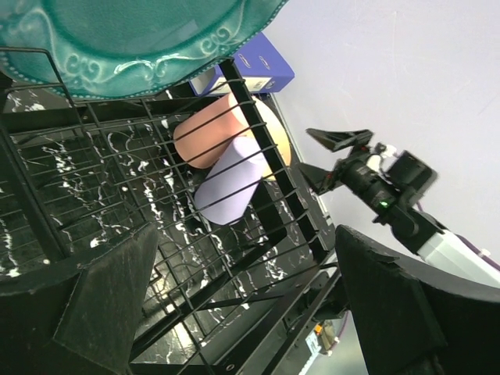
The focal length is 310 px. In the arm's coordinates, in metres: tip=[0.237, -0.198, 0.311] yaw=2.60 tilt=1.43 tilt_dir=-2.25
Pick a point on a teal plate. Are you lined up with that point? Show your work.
Teal plate: at (113, 48)
Spot straight below the gripper: (61, 300)
Offset right in the picture: about -0.071 m (measured parallel to the ground, though from here the point appears right of the landing spot)
Offset up in the picture: about 0.135 m
Picture right, in the arm's axes = (cos(yaw), sin(yaw)) = (cos(2.60), sin(2.60)) = (-0.857, 0.516)
Picture up, in the arm's axes = (-sin(yaw), cos(yaw)) = (-0.516, -0.857)
Move = offset right * picture right + offset up * picture up = -0.071 * (-0.857, 0.516) + 0.135 * (-0.516, -0.857) = (-0.009, -0.152) m
New position = tip + move = (0.237, -0.198) + (-0.009, -0.152) = (0.228, -0.350) m
Length of the move = sqrt((-0.009)^2 + (-0.152)^2) = 0.152 m
Lined up (within 0.02 m)? 0.152 >= 0.02, so no
